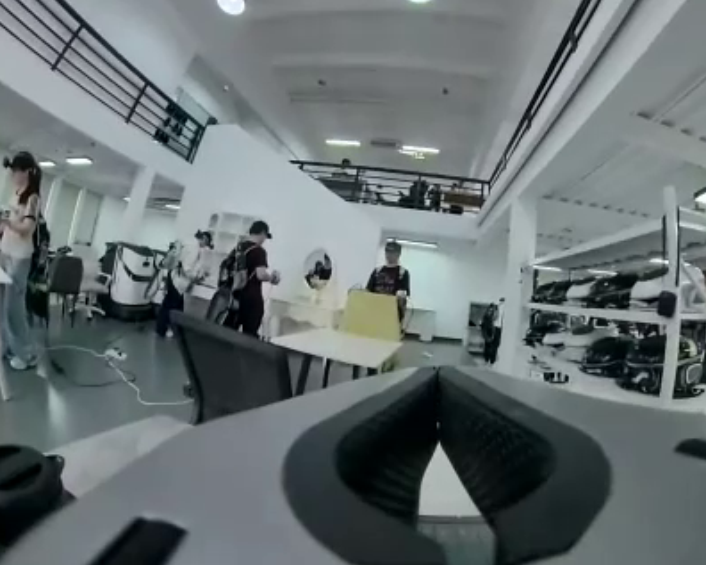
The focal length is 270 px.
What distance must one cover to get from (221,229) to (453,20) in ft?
16.927

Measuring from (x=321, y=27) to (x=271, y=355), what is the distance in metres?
5.839

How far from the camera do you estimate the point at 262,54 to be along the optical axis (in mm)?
4824

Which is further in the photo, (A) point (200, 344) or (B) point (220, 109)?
(B) point (220, 109)

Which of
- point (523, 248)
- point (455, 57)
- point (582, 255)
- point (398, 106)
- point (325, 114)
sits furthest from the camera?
point (325, 114)

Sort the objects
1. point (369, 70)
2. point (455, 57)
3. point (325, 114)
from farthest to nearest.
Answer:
point (325, 114), point (369, 70), point (455, 57)

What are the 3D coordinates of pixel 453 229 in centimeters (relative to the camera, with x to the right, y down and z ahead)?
(203.2, -108.2, 516.2)

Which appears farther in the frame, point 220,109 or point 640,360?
point 220,109

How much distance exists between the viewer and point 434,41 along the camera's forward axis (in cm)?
356.3

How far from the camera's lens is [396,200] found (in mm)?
5669

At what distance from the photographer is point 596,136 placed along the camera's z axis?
1.178 m

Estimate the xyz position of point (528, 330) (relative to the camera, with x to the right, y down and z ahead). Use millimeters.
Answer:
(1708, 545, 2322)

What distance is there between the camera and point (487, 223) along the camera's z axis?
4.177 meters

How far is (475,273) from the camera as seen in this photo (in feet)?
18.269

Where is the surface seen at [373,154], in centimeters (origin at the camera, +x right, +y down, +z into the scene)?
(39.6, -319.0, 629.7)

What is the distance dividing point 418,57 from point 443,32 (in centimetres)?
78.8

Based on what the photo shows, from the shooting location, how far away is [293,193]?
4254 millimetres

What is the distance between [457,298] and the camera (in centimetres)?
568.9

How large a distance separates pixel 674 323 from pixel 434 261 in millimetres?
5317

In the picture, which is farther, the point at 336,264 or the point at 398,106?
the point at 398,106

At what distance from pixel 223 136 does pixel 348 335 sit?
14.864 feet

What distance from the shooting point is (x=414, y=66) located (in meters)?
4.302

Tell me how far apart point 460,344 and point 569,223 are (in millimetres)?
3604
